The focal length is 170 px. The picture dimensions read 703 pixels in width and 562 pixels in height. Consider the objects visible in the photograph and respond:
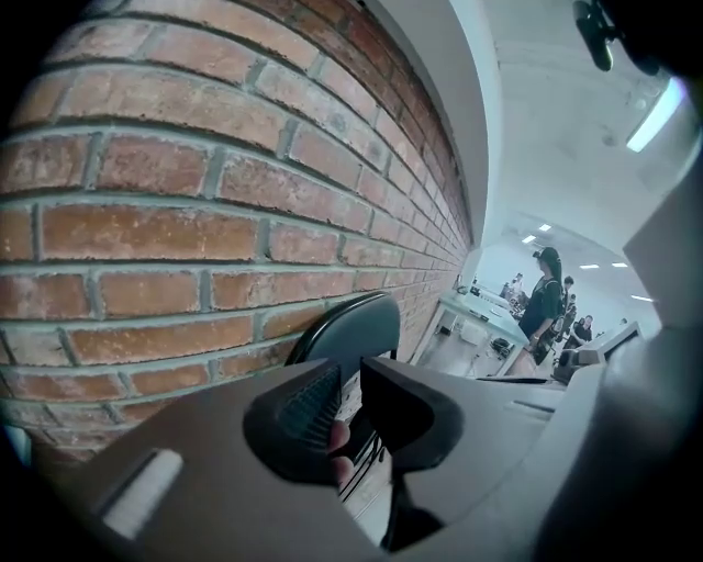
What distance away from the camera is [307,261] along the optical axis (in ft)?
0.733

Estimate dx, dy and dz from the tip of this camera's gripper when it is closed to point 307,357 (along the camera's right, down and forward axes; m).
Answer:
(-0.062, 0.043, 0.077)

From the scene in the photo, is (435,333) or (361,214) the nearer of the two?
(361,214)

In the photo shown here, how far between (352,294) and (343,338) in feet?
0.344

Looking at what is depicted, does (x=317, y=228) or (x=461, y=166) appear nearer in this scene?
(x=317, y=228)

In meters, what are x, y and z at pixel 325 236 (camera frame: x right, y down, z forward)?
(-0.037, -0.059, 0.231)

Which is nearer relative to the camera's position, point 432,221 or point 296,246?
point 296,246

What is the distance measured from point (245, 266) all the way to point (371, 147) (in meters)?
0.253

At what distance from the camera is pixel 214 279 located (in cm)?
14.3

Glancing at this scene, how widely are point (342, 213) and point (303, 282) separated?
11.6 cm

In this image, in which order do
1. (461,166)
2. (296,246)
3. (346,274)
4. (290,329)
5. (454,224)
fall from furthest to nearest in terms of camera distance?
(454,224), (461,166), (346,274), (290,329), (296,246)

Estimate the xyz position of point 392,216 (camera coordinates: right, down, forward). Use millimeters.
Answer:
(87, -131, 337)

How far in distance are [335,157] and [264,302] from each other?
21.1 cm

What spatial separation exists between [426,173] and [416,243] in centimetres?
20.2

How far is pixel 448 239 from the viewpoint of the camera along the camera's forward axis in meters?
0.819

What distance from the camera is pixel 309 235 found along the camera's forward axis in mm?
211

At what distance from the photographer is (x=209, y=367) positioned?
16.1 centimetres

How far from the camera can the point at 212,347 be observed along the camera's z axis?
159mm

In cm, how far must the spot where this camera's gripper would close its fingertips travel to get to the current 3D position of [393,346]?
40.9

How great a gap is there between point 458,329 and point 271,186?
315.2 cm

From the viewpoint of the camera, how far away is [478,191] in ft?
1.979

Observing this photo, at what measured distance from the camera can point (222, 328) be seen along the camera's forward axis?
164 millimetres

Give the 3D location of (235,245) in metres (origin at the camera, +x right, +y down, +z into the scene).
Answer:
(-0.119, -0.034, 0.149)

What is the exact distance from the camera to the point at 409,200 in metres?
0.364

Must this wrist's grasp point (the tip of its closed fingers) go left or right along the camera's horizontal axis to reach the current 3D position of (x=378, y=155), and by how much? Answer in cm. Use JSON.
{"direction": "right", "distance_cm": 3.6}

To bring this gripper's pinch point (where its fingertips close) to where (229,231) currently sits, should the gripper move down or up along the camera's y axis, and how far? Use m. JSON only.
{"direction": "up", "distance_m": 0.100}

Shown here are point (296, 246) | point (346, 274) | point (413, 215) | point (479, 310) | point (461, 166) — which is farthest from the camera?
point (479, 310)
